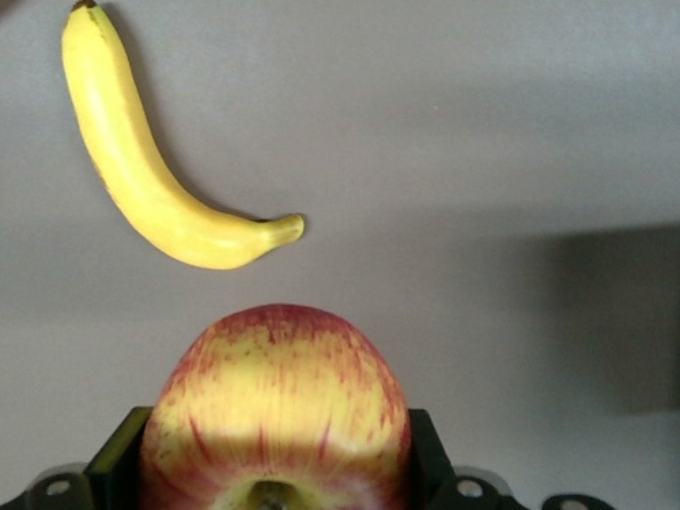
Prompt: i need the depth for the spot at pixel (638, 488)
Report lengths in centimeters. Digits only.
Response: 43.7

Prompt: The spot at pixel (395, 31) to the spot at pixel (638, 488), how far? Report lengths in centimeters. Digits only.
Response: 40.2

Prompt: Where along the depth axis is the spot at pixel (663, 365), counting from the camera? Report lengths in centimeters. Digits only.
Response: 40.1

